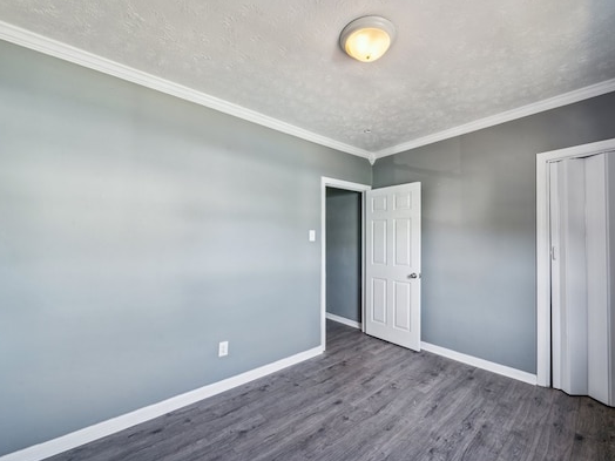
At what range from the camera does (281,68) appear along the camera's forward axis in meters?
1.95

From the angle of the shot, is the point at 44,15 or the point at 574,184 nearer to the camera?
the point at 44,15

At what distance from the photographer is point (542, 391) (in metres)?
2.26

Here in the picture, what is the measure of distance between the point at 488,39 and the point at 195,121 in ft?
7.17

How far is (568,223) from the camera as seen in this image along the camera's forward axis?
220 cm

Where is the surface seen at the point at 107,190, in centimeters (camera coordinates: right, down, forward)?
(-136, -28, 198)

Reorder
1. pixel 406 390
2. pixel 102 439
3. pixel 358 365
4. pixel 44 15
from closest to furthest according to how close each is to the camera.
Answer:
pixel 44 15 → pixel 102 439 → pixel 406 390 → pixel 358 365

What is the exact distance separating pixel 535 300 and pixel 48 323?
3.69 meters

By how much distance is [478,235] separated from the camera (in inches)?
107

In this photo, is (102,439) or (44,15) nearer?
(44,15)

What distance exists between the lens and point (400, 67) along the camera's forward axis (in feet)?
6.07

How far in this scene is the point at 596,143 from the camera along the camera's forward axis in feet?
6.64

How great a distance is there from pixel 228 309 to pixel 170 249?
2.37 ft

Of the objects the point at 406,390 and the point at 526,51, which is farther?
the point at 406,390

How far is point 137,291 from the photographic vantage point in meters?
2.09

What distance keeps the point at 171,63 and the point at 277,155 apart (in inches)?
45.8

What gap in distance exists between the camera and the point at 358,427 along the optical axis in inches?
77.2

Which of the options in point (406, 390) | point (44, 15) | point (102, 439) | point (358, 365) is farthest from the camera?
point (358, 365)

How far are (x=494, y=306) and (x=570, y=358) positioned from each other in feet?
2.12

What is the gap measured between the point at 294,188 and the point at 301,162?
1.04 feet

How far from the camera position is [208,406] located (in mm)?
2272

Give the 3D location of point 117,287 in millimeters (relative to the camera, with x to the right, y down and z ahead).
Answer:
(-1305, 397, 2018)

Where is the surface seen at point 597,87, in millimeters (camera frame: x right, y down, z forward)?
(2288, -1125, 1981)
